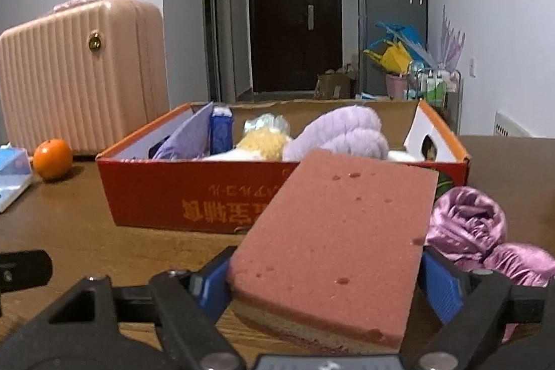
Prompt: how wide the pink-red sponge seen at 335,240 is? Roughly is fine. Say it as you would aloud.
Response: Sixty-three millimetres

Prompt: Tell me how far into the scene the pink-red sponge seen at 335,240 sits, measured from the camera. Roughly is fine. Say it as you would aloud.
Response: One hundred thirty-three millimetres

Prompt: The lilac towel seen at 345,135 is how far from the camera? Roughly is fine. Say it as you would aloud.
Response: Two hundred eighty-two millimetres

